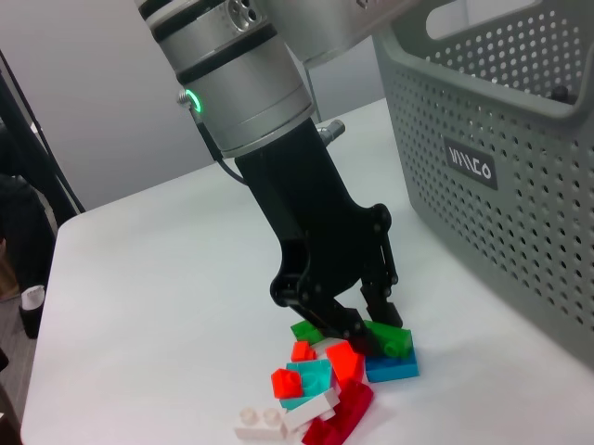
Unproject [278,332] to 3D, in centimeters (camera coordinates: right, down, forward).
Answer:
(-1.7, 7.8, 41.0)

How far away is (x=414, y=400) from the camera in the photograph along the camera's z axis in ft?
1.07

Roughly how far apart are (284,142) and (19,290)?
209.8cm

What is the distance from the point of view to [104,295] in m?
0.52

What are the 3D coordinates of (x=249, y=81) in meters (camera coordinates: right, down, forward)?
(-0.024, -0.066, 0.258)

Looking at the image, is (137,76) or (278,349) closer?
(278,349)

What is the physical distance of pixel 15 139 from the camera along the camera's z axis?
1.00m

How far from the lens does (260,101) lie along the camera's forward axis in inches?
10.30

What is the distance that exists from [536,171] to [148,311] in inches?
13.13

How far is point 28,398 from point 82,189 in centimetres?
48.6

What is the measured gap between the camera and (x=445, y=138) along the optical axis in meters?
0.35

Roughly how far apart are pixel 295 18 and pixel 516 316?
0.23 metres

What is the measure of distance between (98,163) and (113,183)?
36 mm

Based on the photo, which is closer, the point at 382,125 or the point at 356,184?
the point at 356,184

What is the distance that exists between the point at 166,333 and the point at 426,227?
22.7 cm

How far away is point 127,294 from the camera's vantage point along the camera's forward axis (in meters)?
0.51

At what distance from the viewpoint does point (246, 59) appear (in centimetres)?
25.5

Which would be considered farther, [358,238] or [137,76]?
[137,76]

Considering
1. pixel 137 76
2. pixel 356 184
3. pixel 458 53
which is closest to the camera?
pixel 458 53

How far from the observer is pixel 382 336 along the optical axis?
1.140ft

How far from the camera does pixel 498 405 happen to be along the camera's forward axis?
1.009ft

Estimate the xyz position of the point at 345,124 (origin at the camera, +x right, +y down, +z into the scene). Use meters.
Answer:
(0.055, -0.128, 0.714)

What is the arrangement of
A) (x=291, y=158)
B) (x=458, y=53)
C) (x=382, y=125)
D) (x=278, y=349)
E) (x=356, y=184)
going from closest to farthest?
(x=291, y=158) → (x=278, y=349) → (x=458, y=53) → (x=356, y=184) → (x=382, y=125)
